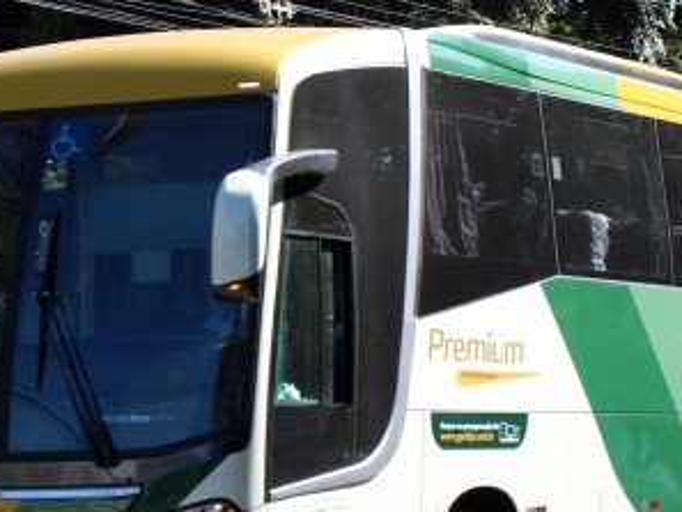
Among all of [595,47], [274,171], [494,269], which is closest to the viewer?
[274,171]

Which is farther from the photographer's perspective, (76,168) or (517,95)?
(517,95)

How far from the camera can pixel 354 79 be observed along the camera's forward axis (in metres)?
11.6

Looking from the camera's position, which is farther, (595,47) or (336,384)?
(595,47)

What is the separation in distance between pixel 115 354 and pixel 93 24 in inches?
749

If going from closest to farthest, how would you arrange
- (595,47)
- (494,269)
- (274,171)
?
(274,171) < (494,269) < (595,47)

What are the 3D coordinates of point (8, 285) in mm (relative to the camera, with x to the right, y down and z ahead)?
(-1692, 152, 10859)

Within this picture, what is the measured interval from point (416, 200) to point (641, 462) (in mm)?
3232

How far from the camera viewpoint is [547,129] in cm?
1342

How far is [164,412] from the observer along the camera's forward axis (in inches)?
412

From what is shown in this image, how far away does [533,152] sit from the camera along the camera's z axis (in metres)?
13.2

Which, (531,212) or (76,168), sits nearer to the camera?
(76,168)

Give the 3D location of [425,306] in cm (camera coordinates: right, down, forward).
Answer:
(47, 28, 1188)

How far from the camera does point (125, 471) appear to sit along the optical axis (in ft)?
34.1

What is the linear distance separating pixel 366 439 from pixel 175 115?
6.54 ft

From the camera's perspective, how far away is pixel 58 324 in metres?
10.7

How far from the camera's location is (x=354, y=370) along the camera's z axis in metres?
11.3

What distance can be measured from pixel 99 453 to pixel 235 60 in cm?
216

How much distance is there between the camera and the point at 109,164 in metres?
10.9

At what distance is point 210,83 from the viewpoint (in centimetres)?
1096

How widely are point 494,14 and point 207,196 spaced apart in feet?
61.5

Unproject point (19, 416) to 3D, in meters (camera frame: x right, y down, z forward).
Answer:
(-1.61, 0.80, 10.66)

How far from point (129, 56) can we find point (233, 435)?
2213 mm
